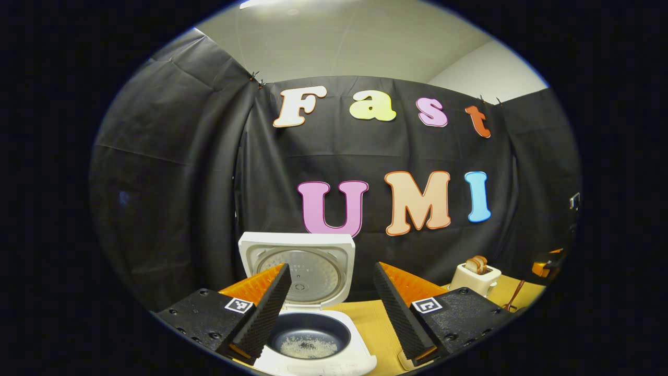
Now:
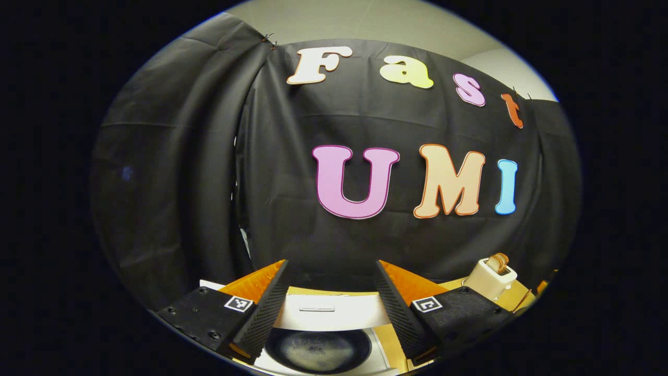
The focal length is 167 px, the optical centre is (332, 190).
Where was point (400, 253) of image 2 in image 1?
hidden
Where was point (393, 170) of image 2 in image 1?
[364, 198]
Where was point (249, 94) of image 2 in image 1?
[242, 136]
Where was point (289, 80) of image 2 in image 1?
[274, 123]
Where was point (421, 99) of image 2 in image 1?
[386, 132]
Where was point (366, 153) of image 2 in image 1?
[341, 186]
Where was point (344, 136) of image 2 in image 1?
[322, 172]
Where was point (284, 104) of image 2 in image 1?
[271, 145]
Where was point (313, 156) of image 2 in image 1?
[298, 191]
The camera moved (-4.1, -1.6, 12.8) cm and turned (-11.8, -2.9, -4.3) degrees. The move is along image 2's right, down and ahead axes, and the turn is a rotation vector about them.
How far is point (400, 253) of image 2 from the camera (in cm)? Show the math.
Match in image 1: hidden, so can't triangulate
Depth by eye ≈ 60.3 cm
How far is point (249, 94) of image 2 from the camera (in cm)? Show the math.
Match in image 1: (242, 136)
Lens distortion: too large to triangulate
Depth by eye ≈ 53.7 cm
